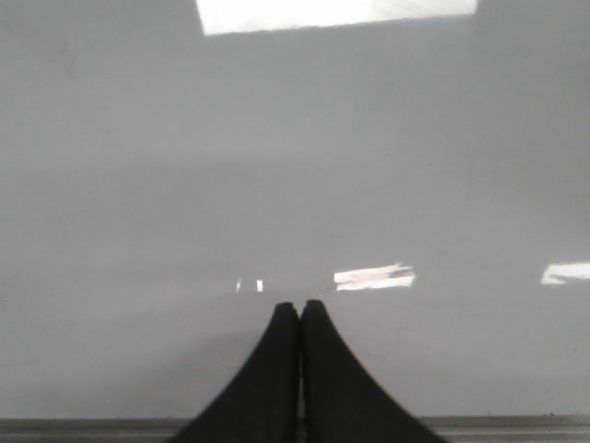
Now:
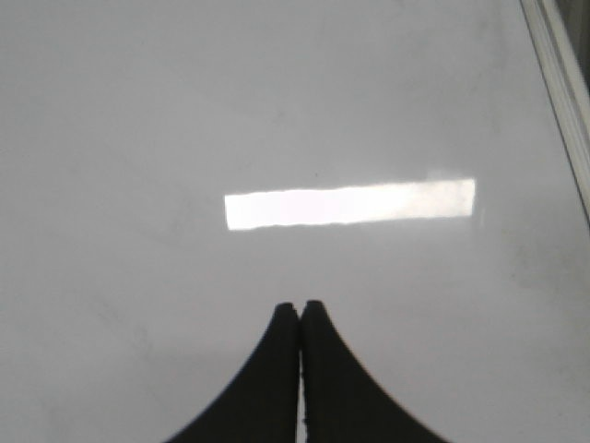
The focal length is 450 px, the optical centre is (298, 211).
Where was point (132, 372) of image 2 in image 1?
[55, 98]
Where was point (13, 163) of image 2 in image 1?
out of view
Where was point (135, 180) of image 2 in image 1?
out of view
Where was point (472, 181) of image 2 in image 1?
out of view
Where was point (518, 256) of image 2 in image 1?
out of view
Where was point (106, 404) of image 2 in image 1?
[29, 136]
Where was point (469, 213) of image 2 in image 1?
out of view
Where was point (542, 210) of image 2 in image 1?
out of view
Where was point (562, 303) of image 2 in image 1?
out of view
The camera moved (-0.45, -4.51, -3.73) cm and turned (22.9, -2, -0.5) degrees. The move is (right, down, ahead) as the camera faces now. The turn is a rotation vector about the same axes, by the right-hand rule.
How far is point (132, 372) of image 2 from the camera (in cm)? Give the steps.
Match in image 1: (55, 98)
Lens distortion: small
With the camera's turn undone = (55, 98) rotated by (-22.9, 2, 0.5) degrees = (80, 279)
Disparity in y = 279 − 372 = -93 px
Pixels from centre = 279 − 211 = 68 px
Depth = (focal length × move down − pixels from centre × move ahead) / disparity = (450 × (-4.51) − 68 × (-3.73)) / (-93) = (-2029.5 − (-253.64)) / (-93) = -1775.86 / (-93) = 19.1 cm
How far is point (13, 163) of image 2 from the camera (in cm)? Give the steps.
Match in image 1: out of view, so can't triangulate
Depth by eye ≈ 25.0 cm
